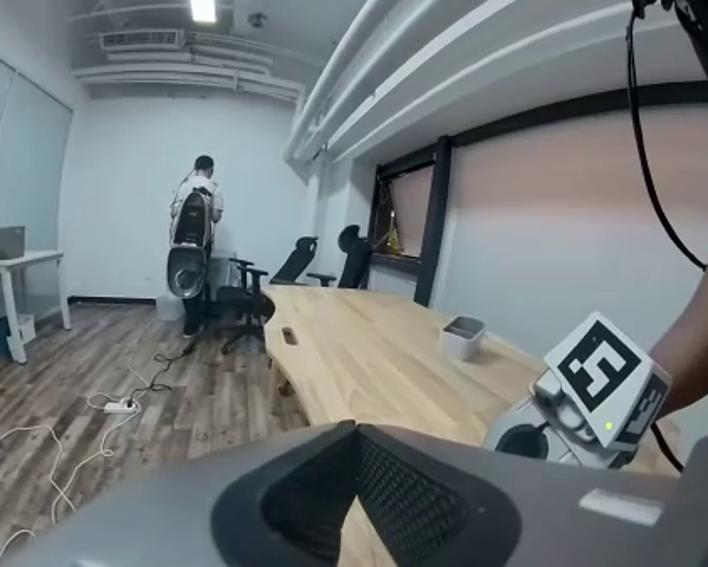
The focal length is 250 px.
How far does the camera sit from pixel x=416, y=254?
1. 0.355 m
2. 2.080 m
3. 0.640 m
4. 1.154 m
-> 2
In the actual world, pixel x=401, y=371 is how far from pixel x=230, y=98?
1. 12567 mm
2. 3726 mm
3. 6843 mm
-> 2
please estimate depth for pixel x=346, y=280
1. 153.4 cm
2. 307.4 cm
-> 1
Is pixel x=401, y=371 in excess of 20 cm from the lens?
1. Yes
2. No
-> 1
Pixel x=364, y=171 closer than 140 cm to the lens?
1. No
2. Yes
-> 1
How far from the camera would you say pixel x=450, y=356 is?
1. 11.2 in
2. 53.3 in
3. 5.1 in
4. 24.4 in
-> 4
